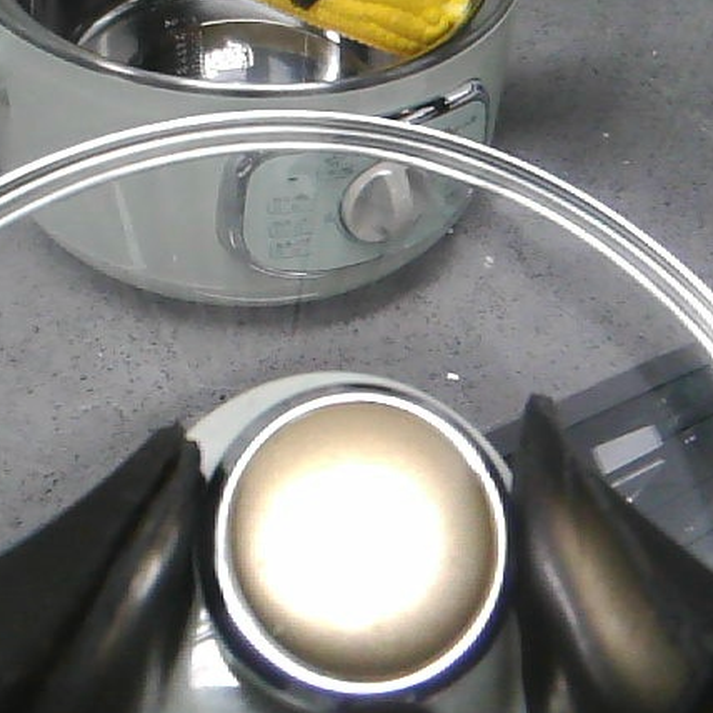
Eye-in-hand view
[request] Teleop here, how wide is the round knob @ column 378, row 207 so I can set the jaws?
[A] 4.6 centimeters [B] 2.0 centimeters [C] 3.0 centimeters
[reply] C
[request] The round knob @ column 378, row 207 and the corn @ column 400, row 2: distance?
[A] 4.3 centimeters [B] 9.1 centimeters [C] 19.4 centimeters [D] 41.1 centimeters
[reply] B
